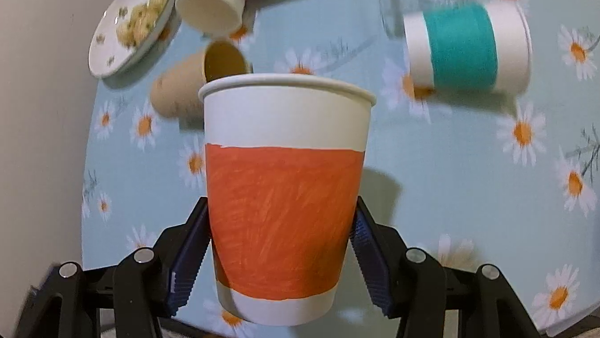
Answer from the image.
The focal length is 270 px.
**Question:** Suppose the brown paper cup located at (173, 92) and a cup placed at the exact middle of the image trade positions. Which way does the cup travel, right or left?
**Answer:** Left

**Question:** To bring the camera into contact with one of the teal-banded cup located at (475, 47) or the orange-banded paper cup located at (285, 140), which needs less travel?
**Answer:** The orange-banded paper cup

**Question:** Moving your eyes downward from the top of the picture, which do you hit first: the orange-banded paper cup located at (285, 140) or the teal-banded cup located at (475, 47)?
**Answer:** The teal-banded cup

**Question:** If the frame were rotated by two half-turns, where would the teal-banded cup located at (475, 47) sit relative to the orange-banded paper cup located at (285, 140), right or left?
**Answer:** Right

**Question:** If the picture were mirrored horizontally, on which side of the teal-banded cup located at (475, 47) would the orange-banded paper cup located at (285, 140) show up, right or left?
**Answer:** Right

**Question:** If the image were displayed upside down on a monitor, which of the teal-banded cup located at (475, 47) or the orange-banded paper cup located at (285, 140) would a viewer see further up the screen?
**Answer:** The orange-banded paper cup

